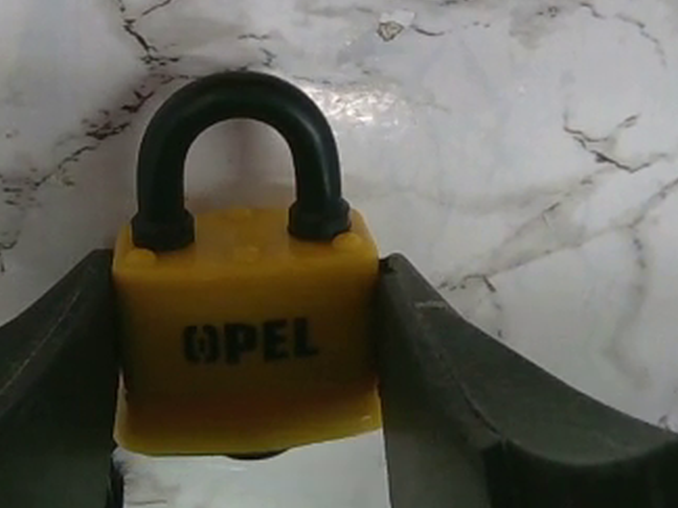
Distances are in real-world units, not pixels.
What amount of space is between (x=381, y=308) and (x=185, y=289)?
0.03 meters

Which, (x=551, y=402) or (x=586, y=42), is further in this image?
(x=586, y=42)

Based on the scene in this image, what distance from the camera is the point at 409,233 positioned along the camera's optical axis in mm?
176

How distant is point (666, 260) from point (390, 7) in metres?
0.11

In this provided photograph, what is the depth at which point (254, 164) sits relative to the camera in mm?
152

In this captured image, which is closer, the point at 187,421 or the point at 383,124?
the point at 187,421

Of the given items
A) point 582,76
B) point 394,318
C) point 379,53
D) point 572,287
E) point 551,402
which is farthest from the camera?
point 572,287

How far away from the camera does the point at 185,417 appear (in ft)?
0.44

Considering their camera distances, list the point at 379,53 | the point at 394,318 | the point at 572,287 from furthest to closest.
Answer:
1. the point at 572,287
2. the point at 379,53
3. the point at 394,318

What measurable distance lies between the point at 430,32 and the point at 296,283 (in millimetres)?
58

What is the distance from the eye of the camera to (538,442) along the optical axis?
0.07 metres

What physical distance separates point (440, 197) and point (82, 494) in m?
0.10

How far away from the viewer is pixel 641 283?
213 millimetres

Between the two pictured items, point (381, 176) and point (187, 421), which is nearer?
point (187, 421)

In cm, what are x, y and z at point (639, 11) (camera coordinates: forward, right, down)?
(17.3, 6.3, -5.1)

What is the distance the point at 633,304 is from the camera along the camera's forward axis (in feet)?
0.71

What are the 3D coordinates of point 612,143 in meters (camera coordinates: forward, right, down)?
(0.187, 0.061, -0.025)

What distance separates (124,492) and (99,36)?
0.10 m

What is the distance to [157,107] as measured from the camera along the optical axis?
14.0 cm

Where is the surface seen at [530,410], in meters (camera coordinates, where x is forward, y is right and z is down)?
(0.081, 0.018, 0.015)

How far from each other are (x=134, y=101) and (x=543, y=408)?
0.09 metres

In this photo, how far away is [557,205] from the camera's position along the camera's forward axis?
189mm

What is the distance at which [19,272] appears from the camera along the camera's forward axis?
0.474ft
